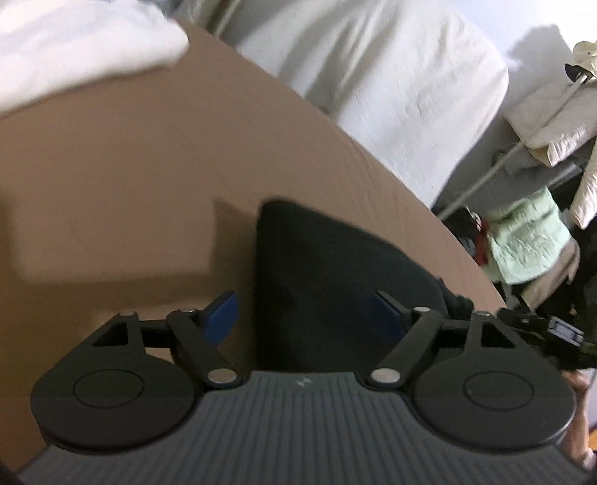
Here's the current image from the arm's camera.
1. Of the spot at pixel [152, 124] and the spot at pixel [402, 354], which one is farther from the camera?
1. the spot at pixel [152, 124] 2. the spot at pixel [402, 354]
1. the spot at pixel [152, 124]
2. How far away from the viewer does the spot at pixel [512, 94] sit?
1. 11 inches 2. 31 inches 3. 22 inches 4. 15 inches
2. 31 inches
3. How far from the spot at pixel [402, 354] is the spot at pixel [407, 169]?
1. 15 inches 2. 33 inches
2. 33 inches
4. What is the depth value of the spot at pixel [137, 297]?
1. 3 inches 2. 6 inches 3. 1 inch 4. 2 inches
2. 6 inches
